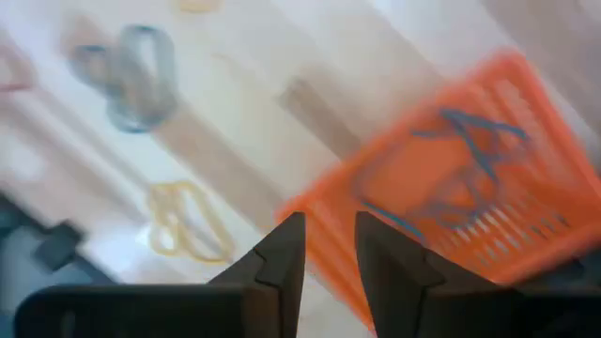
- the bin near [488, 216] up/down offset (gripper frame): 5.2 cm down
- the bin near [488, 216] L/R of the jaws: right
